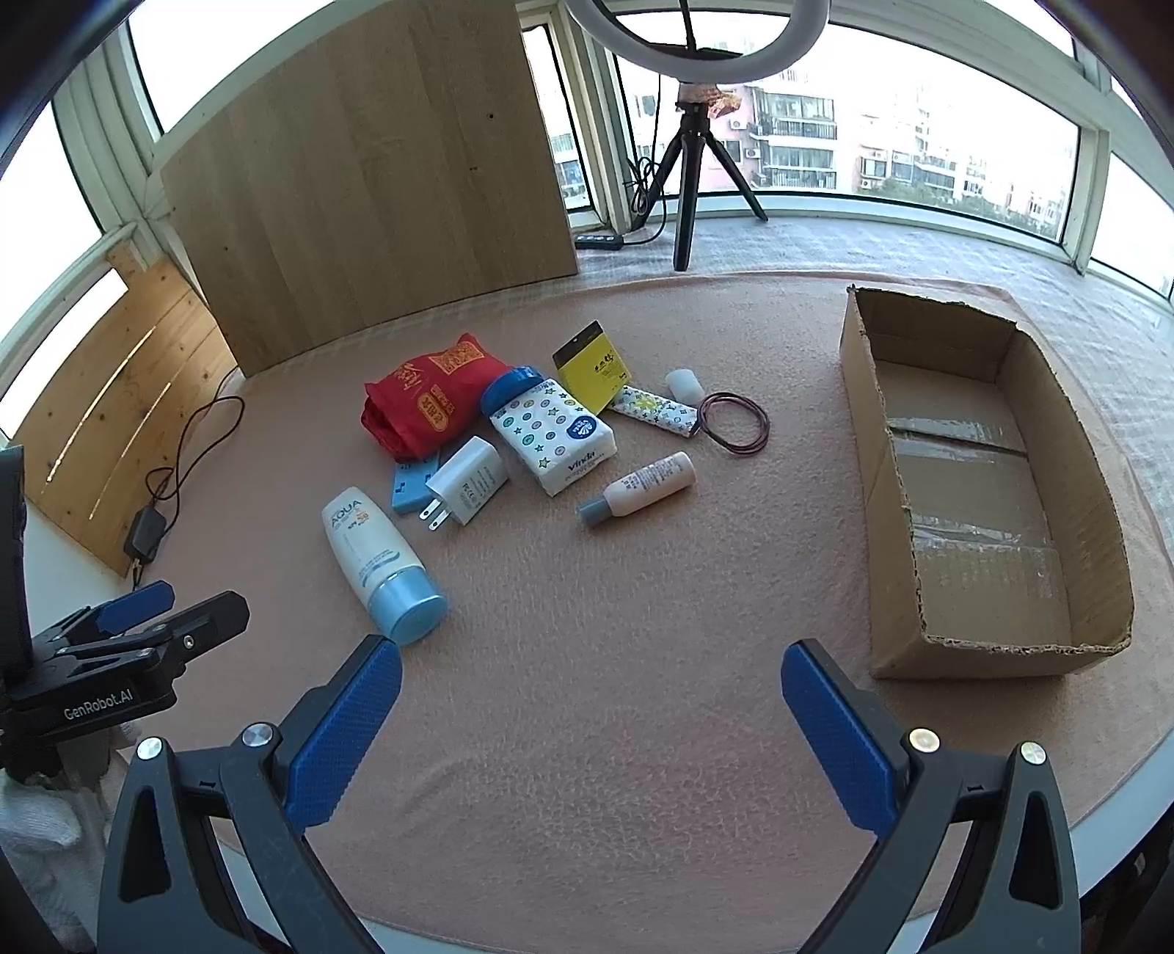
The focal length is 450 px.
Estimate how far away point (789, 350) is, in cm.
32.5
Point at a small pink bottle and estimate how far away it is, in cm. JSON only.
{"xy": [637, 490], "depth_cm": 25.9}
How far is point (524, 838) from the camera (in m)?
0.178
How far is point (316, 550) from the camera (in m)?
0.310
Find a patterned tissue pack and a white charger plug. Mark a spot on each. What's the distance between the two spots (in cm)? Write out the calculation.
Patterned tissue pack: at (552, 434), depth ≈ 28.1 cm
White charger plug: at (468, 481), depth ≈ 27.5 cm
Difference across the image ≈ 6.0 cm
Depth difference = 28.1 - 27.5 = 0.6 cm
Distance = √(difference across the image² + depth difference²) = √(6.0² + 0.6²) = 6.0 cm
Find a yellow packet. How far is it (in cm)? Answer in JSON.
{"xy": [593, 364], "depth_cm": 33.4}
